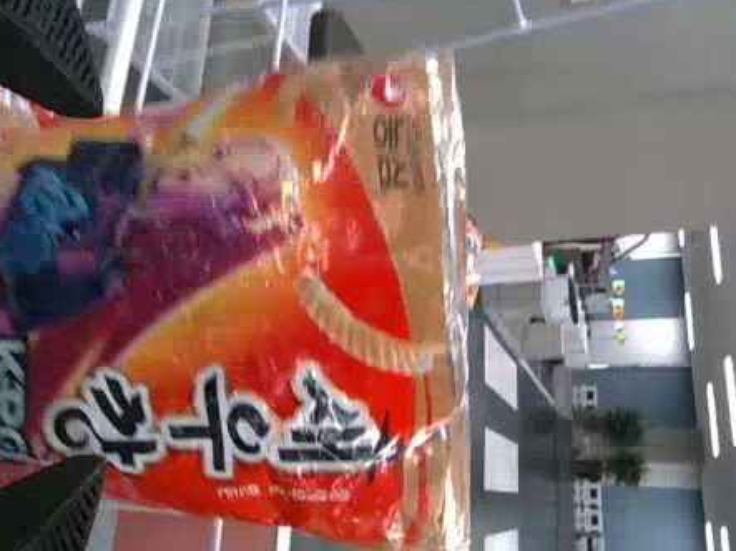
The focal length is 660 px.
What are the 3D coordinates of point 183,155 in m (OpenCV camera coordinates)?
(-0.056, -0.037, 0.199)

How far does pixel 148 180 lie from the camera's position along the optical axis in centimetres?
19.5

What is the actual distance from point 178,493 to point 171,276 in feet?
0.207

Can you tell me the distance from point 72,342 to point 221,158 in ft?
0.223

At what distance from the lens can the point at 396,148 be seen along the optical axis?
0.688 ft

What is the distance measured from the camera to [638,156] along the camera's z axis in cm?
162.2

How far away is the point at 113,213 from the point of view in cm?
19.0

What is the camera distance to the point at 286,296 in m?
0.187

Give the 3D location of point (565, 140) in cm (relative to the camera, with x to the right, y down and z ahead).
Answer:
(47.7, -32.8, 158.4)

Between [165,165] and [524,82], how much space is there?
1.437m

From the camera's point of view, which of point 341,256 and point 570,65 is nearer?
point 341,256

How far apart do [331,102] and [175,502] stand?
0.434 ft

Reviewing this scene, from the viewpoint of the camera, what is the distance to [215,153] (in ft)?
0.650

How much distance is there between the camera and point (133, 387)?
0.587 ft

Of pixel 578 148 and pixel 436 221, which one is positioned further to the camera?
pixel 578 148

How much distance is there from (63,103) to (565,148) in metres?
1.595

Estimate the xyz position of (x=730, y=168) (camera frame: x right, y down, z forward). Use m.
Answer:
(0.905, -0.269, 1.633)

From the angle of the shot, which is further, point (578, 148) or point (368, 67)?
point (578, 148)

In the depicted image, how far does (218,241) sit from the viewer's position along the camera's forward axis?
0.187 meters

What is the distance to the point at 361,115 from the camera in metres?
0.211

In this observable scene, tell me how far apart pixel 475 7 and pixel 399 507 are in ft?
4.978
